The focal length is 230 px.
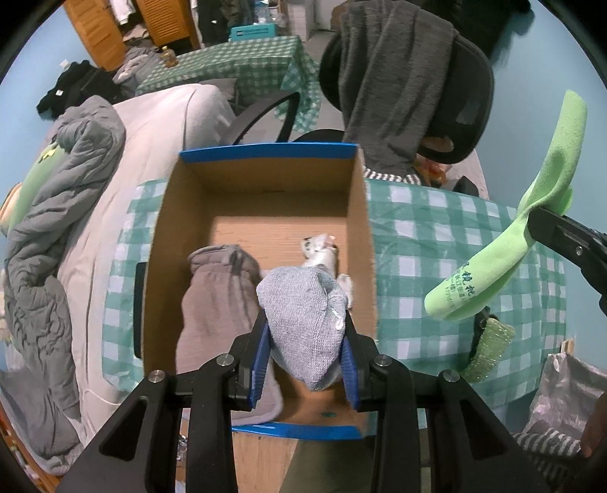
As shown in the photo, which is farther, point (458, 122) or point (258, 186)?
point (458, 122)

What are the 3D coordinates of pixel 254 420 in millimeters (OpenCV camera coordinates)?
(-45, 152, 172)

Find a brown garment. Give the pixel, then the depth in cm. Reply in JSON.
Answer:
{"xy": [216, 299], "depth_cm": 24.0}

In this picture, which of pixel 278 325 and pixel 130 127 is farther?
pixel 130 127

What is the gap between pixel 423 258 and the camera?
31.5cm

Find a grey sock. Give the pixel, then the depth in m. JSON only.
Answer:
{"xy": [303, 315], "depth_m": 0.096}

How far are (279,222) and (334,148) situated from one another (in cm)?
13.7

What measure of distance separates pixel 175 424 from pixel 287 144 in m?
0.26

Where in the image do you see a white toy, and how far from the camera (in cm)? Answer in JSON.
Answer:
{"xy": [320, 253], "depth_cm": 28.1}

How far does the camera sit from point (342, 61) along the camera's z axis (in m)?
0.43

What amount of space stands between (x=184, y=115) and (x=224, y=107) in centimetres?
26.8

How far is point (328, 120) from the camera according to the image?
1269 mm

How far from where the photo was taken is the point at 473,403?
4.8 cm

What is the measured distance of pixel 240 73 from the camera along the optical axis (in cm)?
105.2

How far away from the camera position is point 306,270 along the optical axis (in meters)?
0.11

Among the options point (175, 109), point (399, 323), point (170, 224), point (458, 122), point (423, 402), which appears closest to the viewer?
point (423, 402)

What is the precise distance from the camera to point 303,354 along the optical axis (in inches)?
3.76

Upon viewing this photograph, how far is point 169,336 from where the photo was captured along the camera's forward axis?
0.767ft

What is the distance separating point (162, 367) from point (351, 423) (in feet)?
0.71

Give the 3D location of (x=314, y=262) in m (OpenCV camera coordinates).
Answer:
(0.014, 0.008, 0.274)
